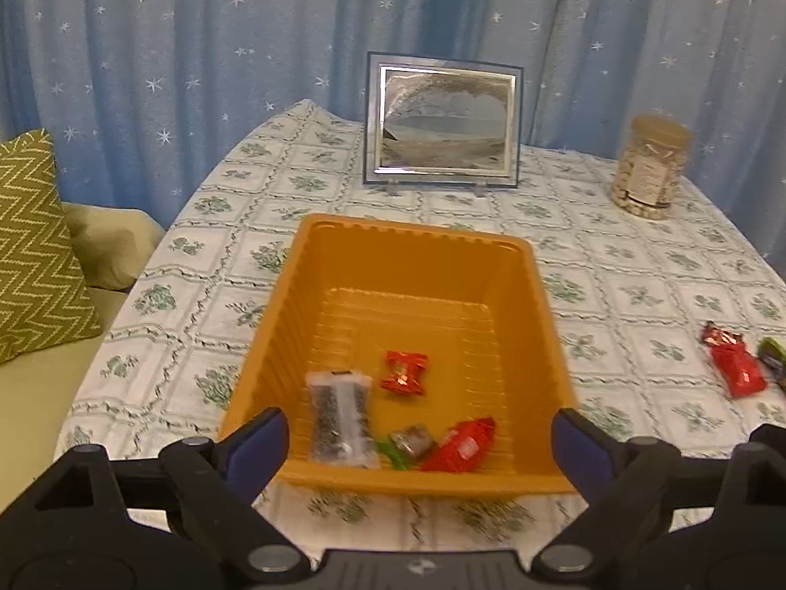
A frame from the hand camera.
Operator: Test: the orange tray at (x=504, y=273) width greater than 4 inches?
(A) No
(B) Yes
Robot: B
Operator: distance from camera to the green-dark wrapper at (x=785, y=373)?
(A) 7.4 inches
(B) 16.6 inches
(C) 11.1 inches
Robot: B
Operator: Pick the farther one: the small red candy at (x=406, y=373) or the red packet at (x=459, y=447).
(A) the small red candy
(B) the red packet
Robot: A
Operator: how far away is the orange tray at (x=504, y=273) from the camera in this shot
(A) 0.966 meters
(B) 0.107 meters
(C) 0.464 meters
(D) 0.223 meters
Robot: C
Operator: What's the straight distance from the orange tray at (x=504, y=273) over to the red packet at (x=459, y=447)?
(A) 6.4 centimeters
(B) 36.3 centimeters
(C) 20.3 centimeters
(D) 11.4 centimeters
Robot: C
